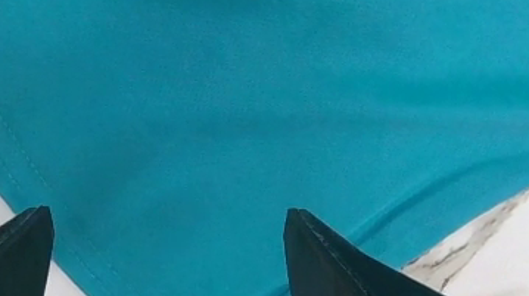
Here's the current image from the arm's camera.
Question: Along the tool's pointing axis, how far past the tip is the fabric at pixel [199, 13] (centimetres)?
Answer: 7.7

